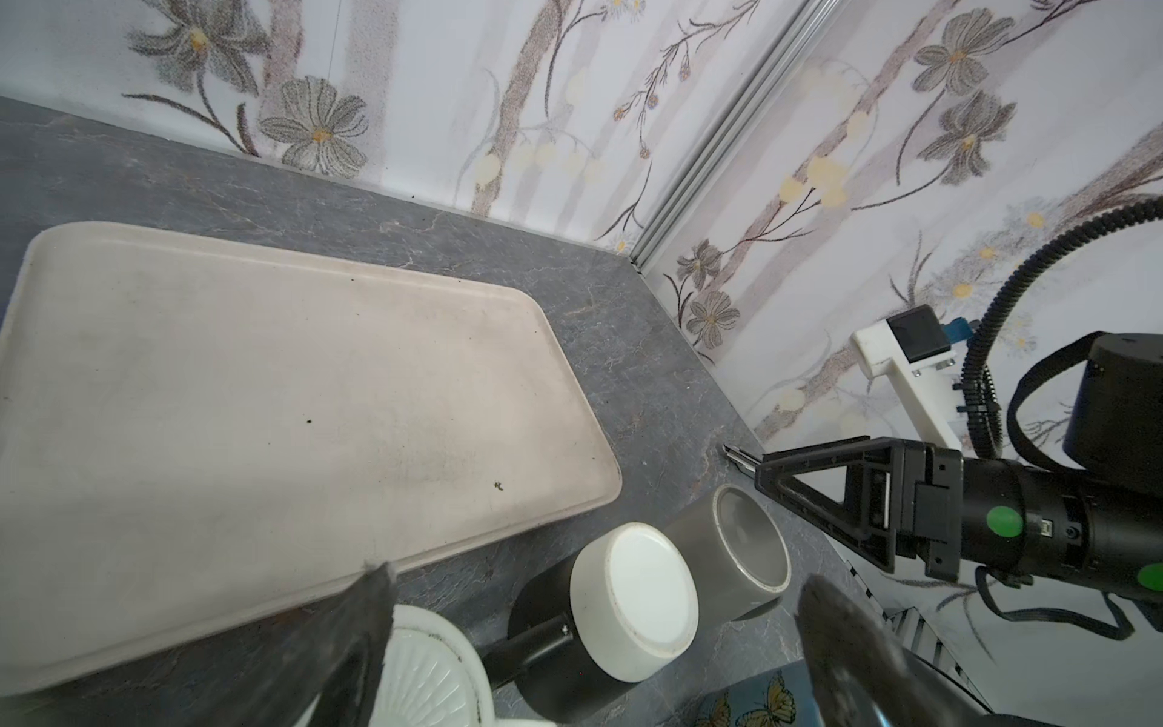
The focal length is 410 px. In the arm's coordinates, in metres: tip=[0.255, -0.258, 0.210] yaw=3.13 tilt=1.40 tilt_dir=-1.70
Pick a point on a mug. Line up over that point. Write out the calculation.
Mug: pixel (603, 619)
Spot straight below the gripper: (425, 715)
Gap right in the picture ≈ 0.050 m
Gap up in the picture ≈ 0.025 m
Picture right, in the arm's axes = (cos(yaw), sin(yaw)) = (cos(3.13), sin(3.13)) = (-1.000, 0.012)
Picture up, in the arm's axes = (-sin(yaw), cos(yaw)) = (-0.012, -1.000)
Move = gap right · picture right + gap up · picture up = 0.050 · (-1.000, 0.012) + 0.025 · (-0.012, -1.000) = (-0.050, -0.024) m
Target = tip + move = (0.255, -0.258) + (-0.050, -0.024) = (0.205, -0.282) m
Distance to move = √((-0.050)² + (-0.024)²) = 0.055 m
Lined up already (within 0.02 m)? 0.055 ≥ 0.02, so no
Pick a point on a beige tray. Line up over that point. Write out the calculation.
Beige tray: pixel (272, 417)
Spot straight below the gripper: (425, 715)
Gap right in the picture ≈ -0.121 m
Gap up in the picture ≈ 0.146 m
Picture right, in the arm's axes = (cos(yaw), sin(yaw)) = (cos(3.13), sin(3.13)) = (-1.000, 0.012)
Picture up, in the arm's axes = (-sin(yaw), cos(yaw)) = (-0.012, -1.000)
Move = gap right · picture right + gap up · picture up = -0.121 · (-1.000, 0.012) + 0.146 · (-0.012, -1.000) = (0.119, -0.147) m
Target = tip + move = (0.255, -0.258) + (0.119, -0.147) = (0.374, -0.405) m
Distance to move = √(0.119² + (-0.147)²) = 0.189 m
Lined up already (within 0.02 m)? 0.189 ≥ 0.02, so no
